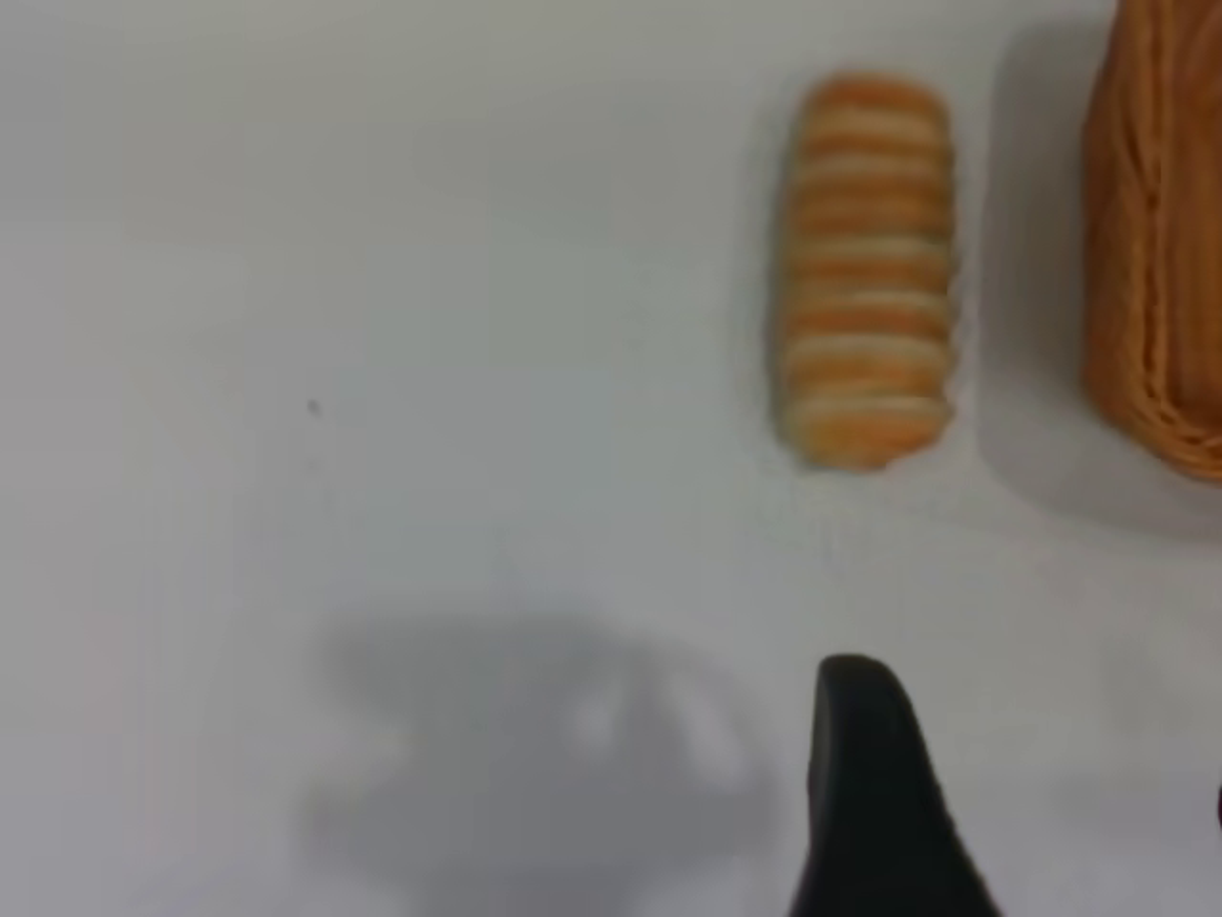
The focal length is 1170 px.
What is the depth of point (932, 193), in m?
0.41
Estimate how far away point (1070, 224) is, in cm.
45.4
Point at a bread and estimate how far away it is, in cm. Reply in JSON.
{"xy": [863, 268], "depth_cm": 40.4}
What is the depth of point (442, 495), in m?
0.42
